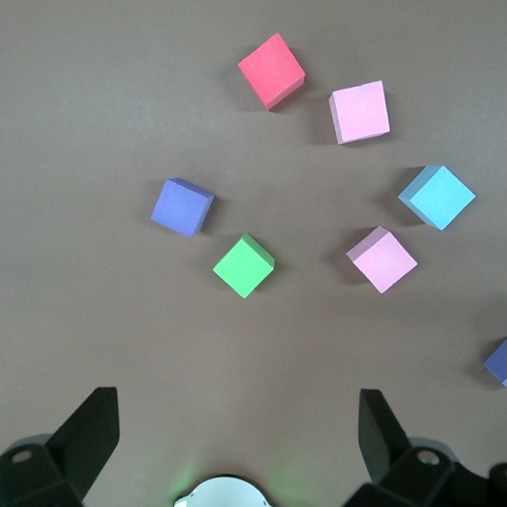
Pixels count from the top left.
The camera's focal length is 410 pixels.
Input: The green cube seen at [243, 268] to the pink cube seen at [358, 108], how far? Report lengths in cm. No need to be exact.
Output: ~25 cm
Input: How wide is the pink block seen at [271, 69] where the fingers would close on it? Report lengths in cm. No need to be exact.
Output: Best guess: 6 cm.
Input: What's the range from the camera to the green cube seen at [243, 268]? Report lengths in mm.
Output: Somewhere near 558 mm.
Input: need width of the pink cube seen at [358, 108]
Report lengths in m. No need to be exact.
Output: Close to 0.07 m.
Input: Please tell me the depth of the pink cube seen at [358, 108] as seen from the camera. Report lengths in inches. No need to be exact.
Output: About 20 in.
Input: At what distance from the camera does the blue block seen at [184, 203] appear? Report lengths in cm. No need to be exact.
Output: The blue block seen at [184, 203] sits about 54 cm away.
